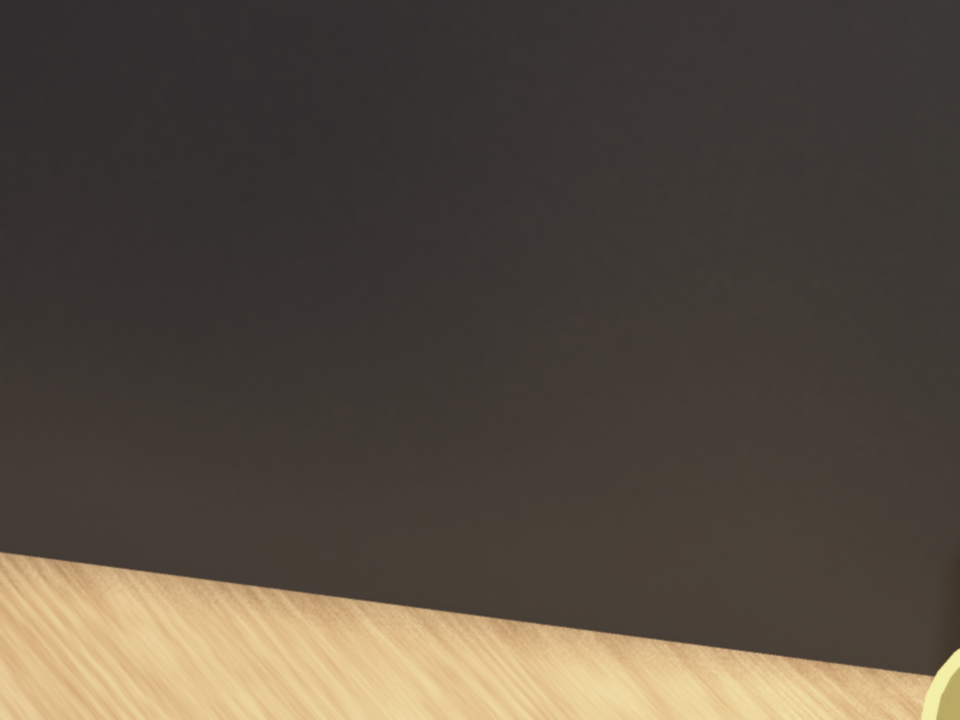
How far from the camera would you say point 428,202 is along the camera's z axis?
37.24 inches

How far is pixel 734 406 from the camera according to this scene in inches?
37.91

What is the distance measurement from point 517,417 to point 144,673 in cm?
11.7

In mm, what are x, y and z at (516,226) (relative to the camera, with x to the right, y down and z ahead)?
(9, -32, 945)

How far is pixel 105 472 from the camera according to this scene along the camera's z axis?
1017mm

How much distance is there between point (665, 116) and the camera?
91.8cm

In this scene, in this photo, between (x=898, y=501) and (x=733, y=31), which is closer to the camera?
(x=733, y=31)

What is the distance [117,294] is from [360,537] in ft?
0.299

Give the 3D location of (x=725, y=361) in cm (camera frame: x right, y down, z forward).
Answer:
(6.0, 0.0, 95.6)

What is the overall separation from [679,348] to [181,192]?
12.7 cm

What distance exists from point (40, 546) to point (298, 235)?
0.132m

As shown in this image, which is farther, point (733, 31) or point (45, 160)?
point (45, 160)

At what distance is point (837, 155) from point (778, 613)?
0.460 feet

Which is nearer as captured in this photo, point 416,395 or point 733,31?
point 733,31

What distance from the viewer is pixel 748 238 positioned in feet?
3.061

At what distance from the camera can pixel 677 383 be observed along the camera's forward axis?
96.2 cm

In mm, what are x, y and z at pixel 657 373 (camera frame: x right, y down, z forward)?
(43, 3, 962)

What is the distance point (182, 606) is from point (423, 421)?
8.8 cm

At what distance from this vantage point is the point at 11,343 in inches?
39.30

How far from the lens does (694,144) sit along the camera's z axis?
92.1 centimetres

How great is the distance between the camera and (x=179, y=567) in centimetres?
103.1
